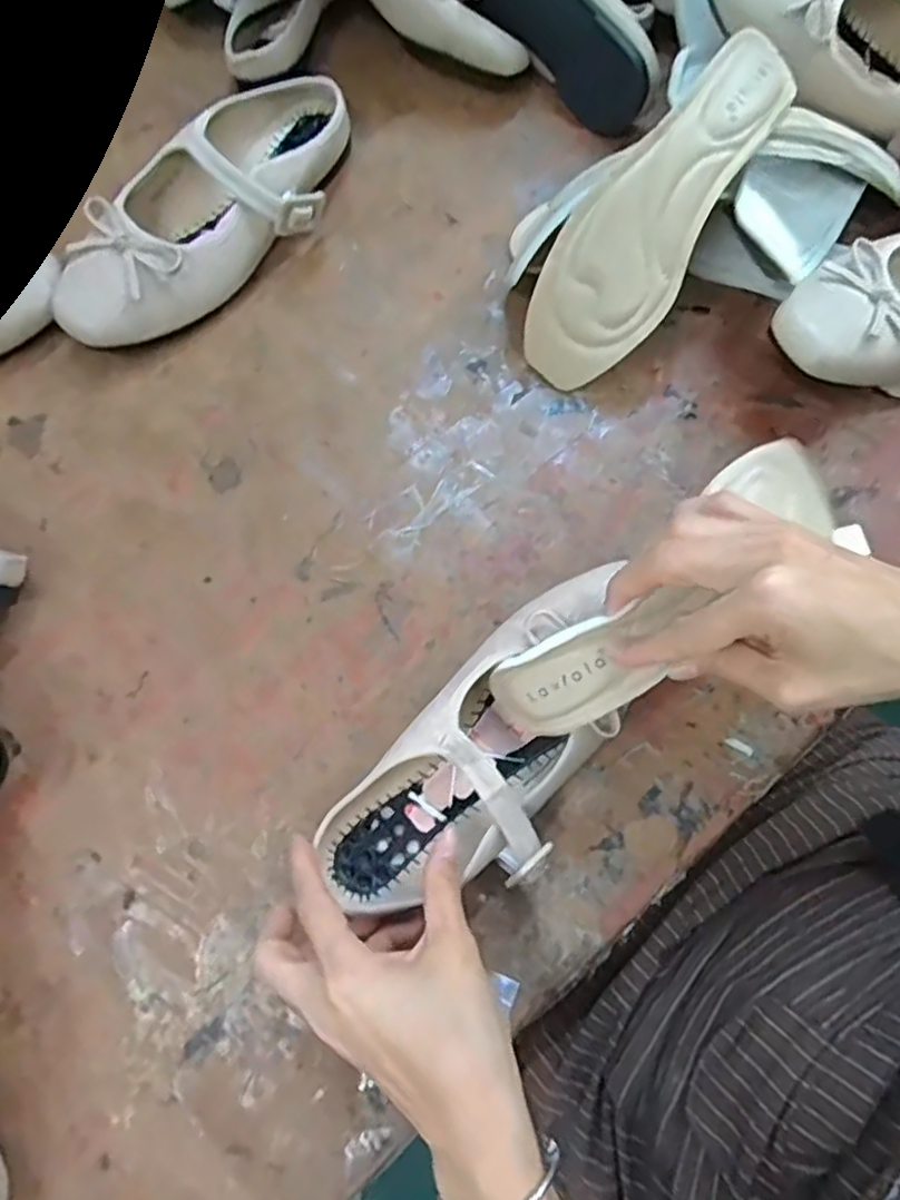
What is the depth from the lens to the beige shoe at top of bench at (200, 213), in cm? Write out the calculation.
Edges: (57, 325), (345, 99)
Physical size across the view ≈ 24.3 cm
Size in pixels = √((345 - 57)² + (325 - 99)²) = 366 px
Focal length ≈ 690 px
Distance from the camera = focal length · physical size / size in pixels = 690 · 24.3 / 366 = 45.8 cm
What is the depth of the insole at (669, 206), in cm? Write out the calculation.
Edges: (758, 33), (547, 383)
Physical size across the view ≈ 24.0 cm
Size in pixels = √((758 - 547)² + (383 - 33)²) = 409 px
Distance from the camera = focal length · physical size / size in pixels = 690 · 24.0 / 409 = 40.5 cm
